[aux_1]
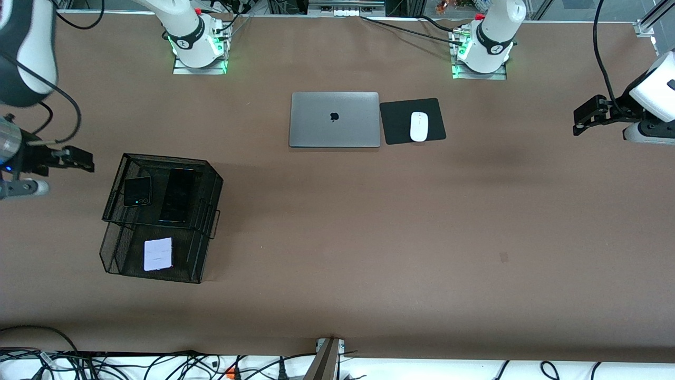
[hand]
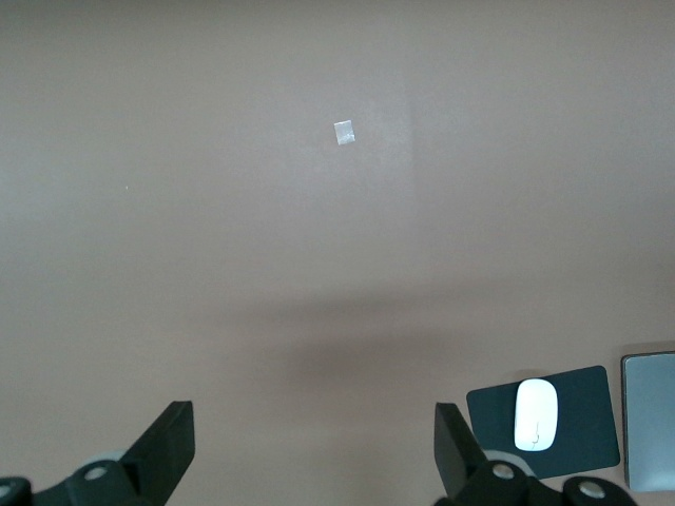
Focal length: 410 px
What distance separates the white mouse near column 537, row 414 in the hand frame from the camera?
about 583 millimetres
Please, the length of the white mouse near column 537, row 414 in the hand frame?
about 104 millimetres
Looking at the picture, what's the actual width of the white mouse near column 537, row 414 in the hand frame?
about 60 millimetres
